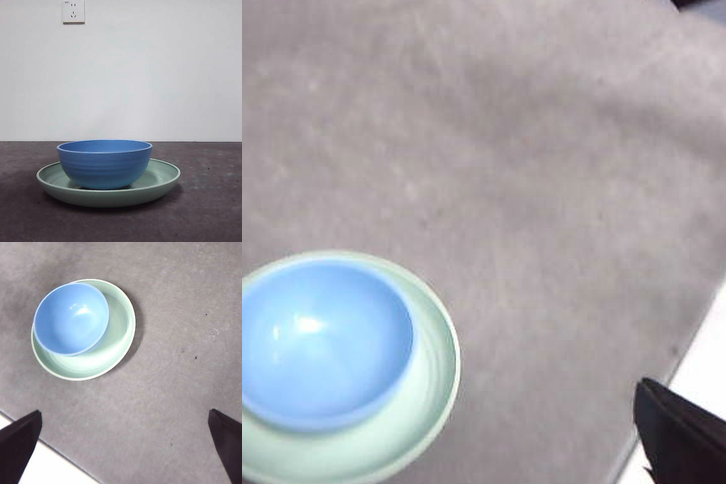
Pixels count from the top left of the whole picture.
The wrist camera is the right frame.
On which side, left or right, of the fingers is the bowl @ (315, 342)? left
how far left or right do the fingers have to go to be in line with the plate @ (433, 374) 7 mm right
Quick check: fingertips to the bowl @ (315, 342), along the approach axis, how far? about 306 mm
